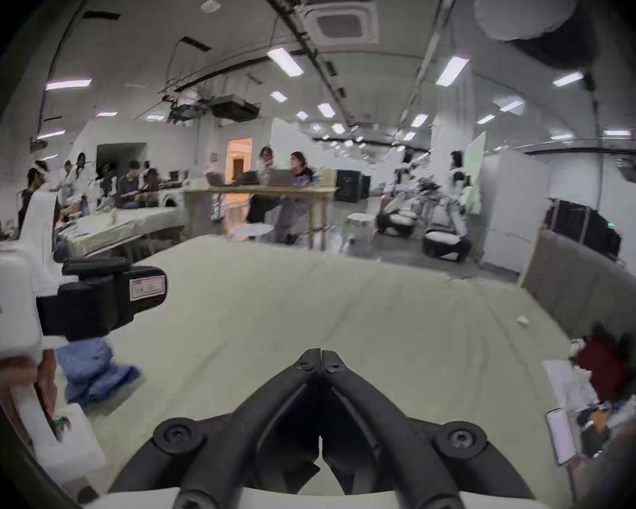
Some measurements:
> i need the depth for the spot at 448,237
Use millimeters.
I'd say 2453 millimeters.
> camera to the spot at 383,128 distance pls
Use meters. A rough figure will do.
Looks like 7.03 meters.
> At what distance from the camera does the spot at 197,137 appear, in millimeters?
It's roughly 5996 millimeters from the lens.
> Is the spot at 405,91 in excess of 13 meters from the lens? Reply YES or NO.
NO
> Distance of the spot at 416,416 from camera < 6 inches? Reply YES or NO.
NO
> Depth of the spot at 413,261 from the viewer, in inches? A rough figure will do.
That's 95 inches.
